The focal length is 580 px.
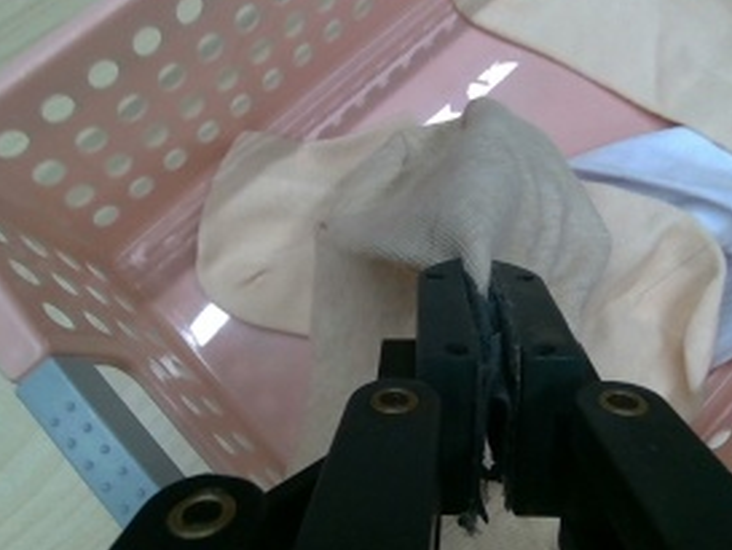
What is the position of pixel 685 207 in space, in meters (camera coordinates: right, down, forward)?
(0.106, -0.022, 0.182)

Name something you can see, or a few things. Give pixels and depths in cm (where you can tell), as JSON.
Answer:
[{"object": "beige sock", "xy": [489, 183]}, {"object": "basket floor", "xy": [301, 374], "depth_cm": 20.7}]

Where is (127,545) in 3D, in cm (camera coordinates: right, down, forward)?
(-2.2, 2.6, 5.7)

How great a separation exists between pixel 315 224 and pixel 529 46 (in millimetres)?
116

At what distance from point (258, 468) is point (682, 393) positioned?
13.4cm

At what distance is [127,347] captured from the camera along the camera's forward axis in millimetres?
169

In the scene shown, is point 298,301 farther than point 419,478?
Yes

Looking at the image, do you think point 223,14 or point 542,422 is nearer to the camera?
point 542,422

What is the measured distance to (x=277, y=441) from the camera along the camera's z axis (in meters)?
0.20

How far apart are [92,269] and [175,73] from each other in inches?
2.74

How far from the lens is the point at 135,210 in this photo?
214 mm

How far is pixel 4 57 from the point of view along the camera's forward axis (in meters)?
0.26

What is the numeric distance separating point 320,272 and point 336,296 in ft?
0.04

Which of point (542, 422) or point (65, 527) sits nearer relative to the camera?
point (542, 422)

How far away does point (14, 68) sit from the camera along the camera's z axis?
155 mm

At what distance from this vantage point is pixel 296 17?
0.672ft

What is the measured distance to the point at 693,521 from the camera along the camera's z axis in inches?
2.01

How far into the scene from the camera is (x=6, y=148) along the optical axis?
0.16 metres
